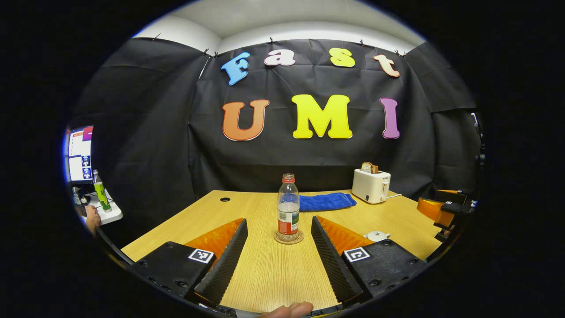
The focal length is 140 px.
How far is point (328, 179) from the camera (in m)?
0.755
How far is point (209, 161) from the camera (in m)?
0.782
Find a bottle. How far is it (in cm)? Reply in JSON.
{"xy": [289, 197], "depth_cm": 30.9}
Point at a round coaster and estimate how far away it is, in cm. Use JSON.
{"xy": [299, 239], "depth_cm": 33.2}
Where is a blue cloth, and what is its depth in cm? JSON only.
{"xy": [334, 201], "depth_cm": 56.3}
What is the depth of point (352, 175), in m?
0.725
